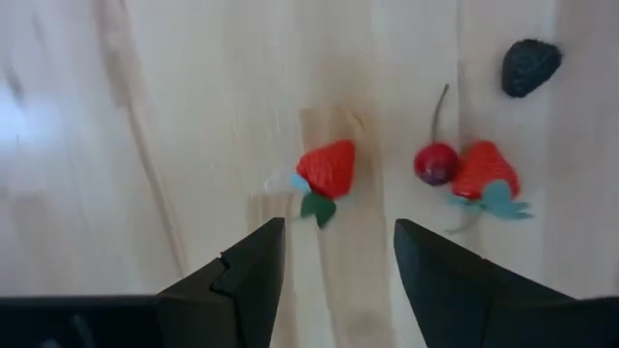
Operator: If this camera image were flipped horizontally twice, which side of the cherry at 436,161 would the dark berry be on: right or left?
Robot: Right.
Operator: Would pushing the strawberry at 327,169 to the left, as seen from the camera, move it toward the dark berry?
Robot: No.
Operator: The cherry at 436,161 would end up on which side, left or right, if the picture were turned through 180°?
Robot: Left.
